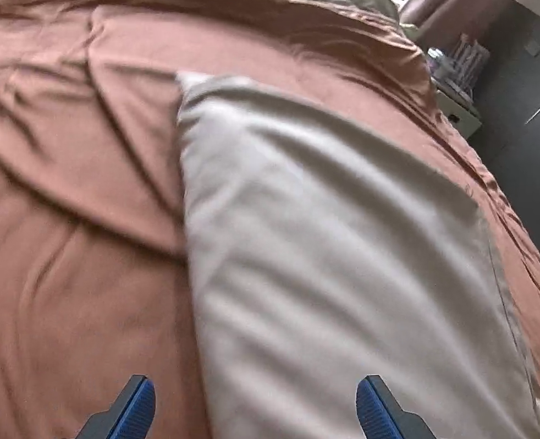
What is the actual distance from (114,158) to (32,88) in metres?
0.133

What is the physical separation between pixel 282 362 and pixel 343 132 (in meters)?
0.191

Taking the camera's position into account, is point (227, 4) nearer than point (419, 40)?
Yes

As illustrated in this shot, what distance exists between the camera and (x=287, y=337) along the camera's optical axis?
0.148m

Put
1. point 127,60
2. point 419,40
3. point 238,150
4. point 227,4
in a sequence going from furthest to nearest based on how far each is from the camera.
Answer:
point 419,40 → point 227,4 → point 127,60 → point 238,150

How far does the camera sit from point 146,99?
0.911ft

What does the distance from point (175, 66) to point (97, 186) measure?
0.671 feet

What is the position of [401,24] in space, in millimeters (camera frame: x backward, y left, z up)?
(-937, -432, 671)

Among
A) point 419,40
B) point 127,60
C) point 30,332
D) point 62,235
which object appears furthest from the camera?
point 419,40

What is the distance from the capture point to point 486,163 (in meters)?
1.420

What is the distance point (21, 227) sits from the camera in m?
0.161

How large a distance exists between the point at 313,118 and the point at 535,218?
1.455 meters

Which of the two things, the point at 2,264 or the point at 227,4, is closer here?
the point at 2,264

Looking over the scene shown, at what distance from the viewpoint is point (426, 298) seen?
20.0 centimetres

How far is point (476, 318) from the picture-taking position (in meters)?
0.205

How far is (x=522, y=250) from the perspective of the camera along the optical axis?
0.540 metres

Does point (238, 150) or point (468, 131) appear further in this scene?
point (468, 131)

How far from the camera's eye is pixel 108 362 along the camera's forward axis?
0.139 meters

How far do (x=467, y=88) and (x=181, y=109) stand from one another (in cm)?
168.7

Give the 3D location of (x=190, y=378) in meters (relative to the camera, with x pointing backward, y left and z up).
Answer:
(-0.152, 0.040, -0.078)

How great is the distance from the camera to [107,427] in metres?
0.068

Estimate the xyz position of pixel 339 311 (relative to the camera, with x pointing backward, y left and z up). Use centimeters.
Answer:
(-16.8, -3.6, -4.6)

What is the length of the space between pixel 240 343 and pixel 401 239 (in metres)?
0.138
